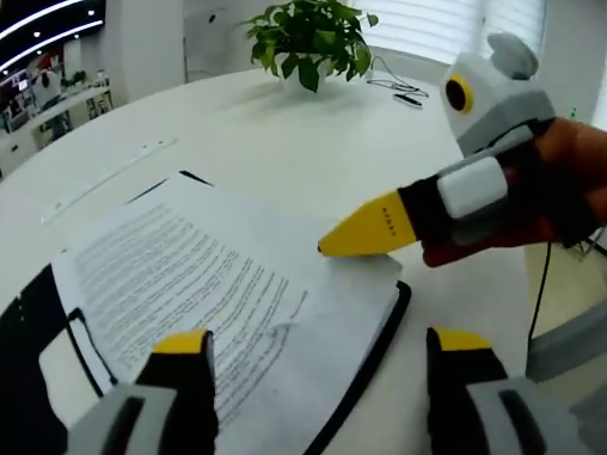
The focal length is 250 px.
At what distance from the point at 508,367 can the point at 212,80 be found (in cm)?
122.7

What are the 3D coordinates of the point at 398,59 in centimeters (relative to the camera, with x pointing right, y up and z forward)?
(80.6, 146.6, 172.1)

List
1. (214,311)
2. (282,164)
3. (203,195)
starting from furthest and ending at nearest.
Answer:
(282,164) > (203,195) > (214,311)

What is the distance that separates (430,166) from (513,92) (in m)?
0.29

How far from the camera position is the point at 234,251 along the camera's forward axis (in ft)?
0.69

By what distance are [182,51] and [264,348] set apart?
3153mm

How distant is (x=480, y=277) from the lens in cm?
20.3

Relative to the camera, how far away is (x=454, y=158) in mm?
407

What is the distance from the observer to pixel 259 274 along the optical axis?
0.20 m

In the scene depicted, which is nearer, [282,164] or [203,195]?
[203,195]

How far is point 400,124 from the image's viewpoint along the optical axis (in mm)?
518

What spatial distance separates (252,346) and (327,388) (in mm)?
55

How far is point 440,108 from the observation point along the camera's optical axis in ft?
2.46

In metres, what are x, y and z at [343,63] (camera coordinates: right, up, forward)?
(0.117, 0.506, 0.655)

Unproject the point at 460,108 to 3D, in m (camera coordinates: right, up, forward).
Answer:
(0.107, 0.081, 0.134)

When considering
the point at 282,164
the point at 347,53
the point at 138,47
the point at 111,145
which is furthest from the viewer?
the point at 138,47

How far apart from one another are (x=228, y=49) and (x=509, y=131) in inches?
126.78

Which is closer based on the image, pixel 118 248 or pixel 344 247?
pixel 344 247

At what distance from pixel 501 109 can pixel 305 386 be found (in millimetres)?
202

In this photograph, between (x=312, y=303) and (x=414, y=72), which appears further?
(x=414, y=72)

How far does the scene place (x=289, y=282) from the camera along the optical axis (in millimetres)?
190

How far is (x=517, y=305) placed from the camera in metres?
0.17

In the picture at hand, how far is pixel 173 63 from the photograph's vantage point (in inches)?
82.96
